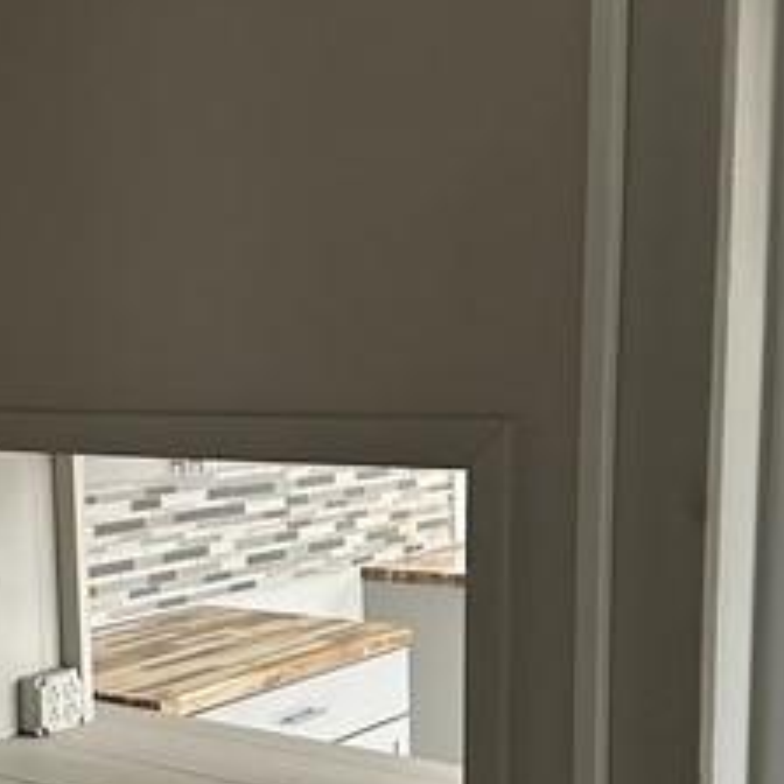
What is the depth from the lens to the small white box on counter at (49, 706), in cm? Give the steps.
Edge pixels: (15, 702), (93, 702)
Physical size parallel to the image plane ≈ 12.1 cm
Size in pixels = 93 − 15 = 78 px
Focal length ≈ 1560 px
Distance = focal length × physical size ÷ size in pixels = 1560 × 12.1 ÷ 78 = 242.0 cm
